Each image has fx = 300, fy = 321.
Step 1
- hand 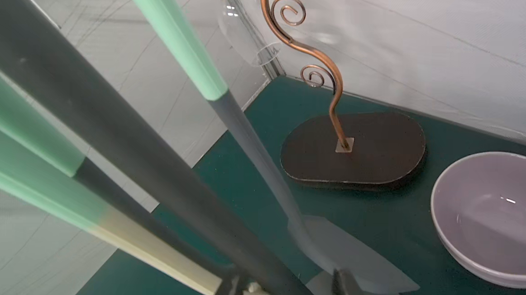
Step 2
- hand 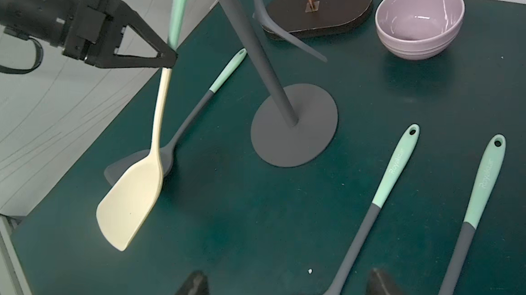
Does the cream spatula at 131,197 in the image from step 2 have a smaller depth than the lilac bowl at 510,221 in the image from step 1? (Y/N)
N
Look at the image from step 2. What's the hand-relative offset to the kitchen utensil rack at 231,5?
Left: 5.4 centimetres; up: 4.3 centimetres; forward: 25.8 centimetres
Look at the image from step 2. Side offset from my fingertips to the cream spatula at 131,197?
Left: 18.3 centimetres
